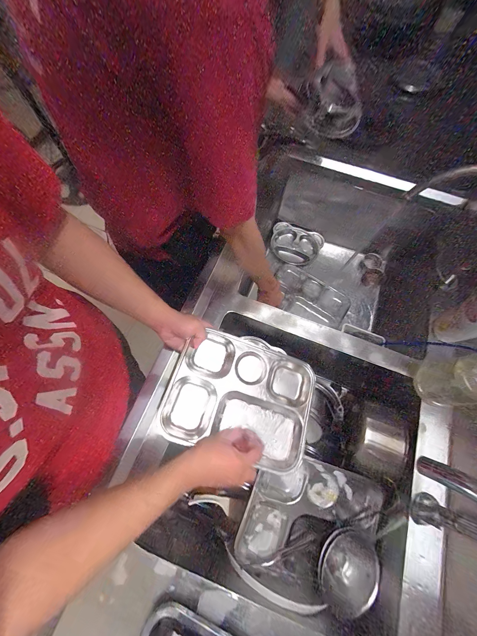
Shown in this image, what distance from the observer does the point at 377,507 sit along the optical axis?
0.540 metres

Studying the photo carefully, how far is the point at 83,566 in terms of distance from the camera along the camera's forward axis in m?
0.282

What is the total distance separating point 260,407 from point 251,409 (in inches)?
0.76

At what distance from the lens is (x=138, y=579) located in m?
0.432

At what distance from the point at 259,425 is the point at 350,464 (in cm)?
24.5

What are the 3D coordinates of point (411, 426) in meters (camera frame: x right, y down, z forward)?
(0.402, 0.252, 0.569)

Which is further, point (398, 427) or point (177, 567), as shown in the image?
point (398, 427)

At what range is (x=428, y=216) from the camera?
0.784m

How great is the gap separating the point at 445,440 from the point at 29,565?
0.717 metres

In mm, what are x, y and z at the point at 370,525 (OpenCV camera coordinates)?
(284, 446, 528)

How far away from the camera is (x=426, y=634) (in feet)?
1.388

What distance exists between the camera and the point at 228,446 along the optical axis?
436mm

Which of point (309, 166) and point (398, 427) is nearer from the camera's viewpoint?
point (398, 427)

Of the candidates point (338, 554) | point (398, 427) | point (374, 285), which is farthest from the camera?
point (374, 285)

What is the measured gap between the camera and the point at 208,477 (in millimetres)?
406

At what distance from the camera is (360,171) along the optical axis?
0.785 metres

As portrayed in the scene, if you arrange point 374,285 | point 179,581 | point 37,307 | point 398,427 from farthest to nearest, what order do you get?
point 374,285, point 398,427, point 179,581, point 37,307

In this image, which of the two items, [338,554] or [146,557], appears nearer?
[146,557]

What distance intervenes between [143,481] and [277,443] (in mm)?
272

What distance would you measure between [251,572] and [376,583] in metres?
0.242

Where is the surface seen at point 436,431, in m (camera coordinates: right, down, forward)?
(0.434, 0.250, 0.539)

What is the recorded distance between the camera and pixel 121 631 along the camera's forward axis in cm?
41.2

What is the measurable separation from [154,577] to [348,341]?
0.602 m
